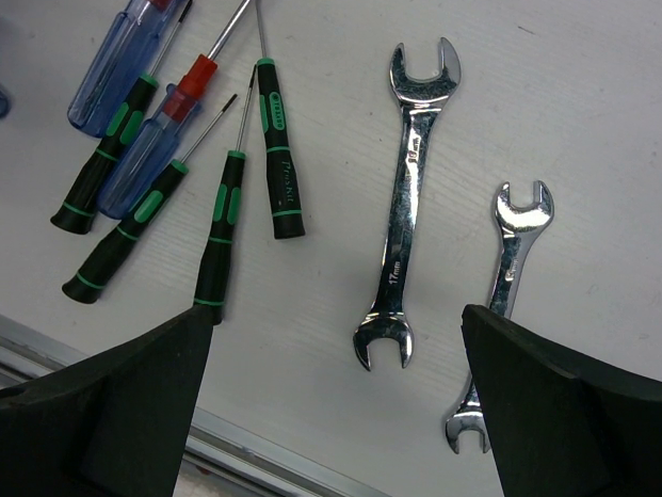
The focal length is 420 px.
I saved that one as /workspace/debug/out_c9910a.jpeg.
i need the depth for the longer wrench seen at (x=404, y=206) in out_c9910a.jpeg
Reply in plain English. Approximately 9.1 inches.
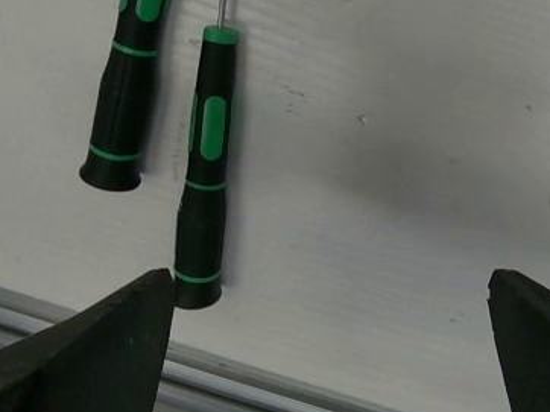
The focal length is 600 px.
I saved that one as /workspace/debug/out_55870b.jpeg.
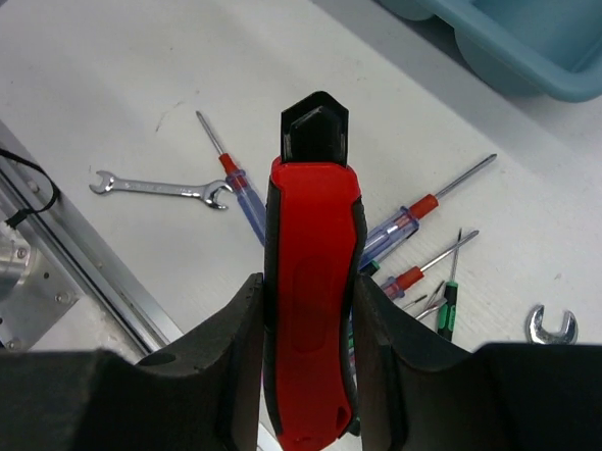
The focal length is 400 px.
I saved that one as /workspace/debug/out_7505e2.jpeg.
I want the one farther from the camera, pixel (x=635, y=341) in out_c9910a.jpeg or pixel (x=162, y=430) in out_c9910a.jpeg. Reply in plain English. The farther one is pixel (x=635, y=341) in out_c9910a.jpeg.
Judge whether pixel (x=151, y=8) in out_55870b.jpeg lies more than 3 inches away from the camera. Yep.
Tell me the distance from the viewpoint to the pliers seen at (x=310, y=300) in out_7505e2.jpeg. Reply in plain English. 5.2 inches.
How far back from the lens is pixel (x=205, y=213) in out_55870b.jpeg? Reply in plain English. It's roughly 7.9 inches from the lens.
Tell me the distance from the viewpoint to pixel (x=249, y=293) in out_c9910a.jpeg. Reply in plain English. I'd say 9.5 inches.
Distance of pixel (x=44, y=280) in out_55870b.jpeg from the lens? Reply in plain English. I'd say 9.8 inches.
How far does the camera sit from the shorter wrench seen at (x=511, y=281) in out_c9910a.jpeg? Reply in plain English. About 8.9 inches from the camera.
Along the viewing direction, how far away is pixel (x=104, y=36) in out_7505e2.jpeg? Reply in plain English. Roughly 17.3 inches.
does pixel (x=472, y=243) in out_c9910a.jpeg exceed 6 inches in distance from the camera Yep.
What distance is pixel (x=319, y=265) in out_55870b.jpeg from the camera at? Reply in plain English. Depth: 8.3 inches.
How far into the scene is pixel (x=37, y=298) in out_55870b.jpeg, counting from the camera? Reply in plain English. I'd estimate 10.0 inches.
